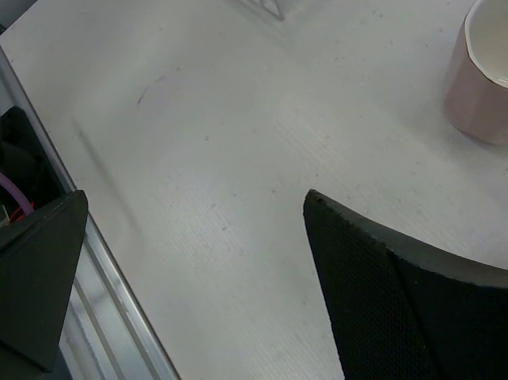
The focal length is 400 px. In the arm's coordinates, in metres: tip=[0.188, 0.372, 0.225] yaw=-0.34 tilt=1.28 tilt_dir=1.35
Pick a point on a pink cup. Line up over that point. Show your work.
Pink cup: at (476, 99)
Going straight down, the gripper lands at: (288, 253)
Gap right in the picture ≈ 0.138 m
Gap up in the picture ≈ 0.080 m
Picture right, in the arm's axes = (cos(yaw), sin(yaw)) = (cos(-0.34), sin(-0.34)) = (0.943, -0.333)
Picture up, in the arm's axes = (-sin(yaw), cos(yaw)) = (0.333, 0.943)
Move = gap right × picture right + gap up × picture up = 0.138 × (0.943, -0.333) + 0.080 × (0.333, 0.943) = (0.157, 0.029) m
New position = tip + move = (0.188, 0.372) + (0.157, 0.029) = (0.345, 0.401) m
Distance to move = √(0.157² + 0.029²) = 0.160 m
Lined up before the move (within 0.02 m)? 0.160 ≥ 0.02, so no
